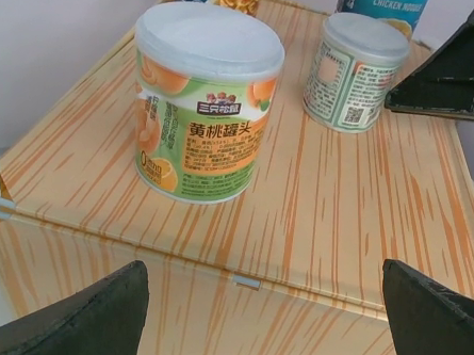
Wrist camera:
[request] Which of the orange-green can seen at <209, 59> and the small pale-lidded can seen at <360, 55> is the physically bigger object?
[reply] orange-green can
[request] Tell me the distance between the camera and the orange-green can seen at <209, 59>. (in cm)
[reply] 19.1
[request] How wide does the small pale-lidded can seen at <360, 55> measure? (in cm)
[reply] 6.2
[request] I'm curious how wide the orange-green can seen at <209, 59> is. (in cm)
[reply] 7.2
[request] How far does the orange-green can seen at <209, 59> sit from the small pale-lidded can seen at <360, 55>? (in cm)
[reply] 13.8
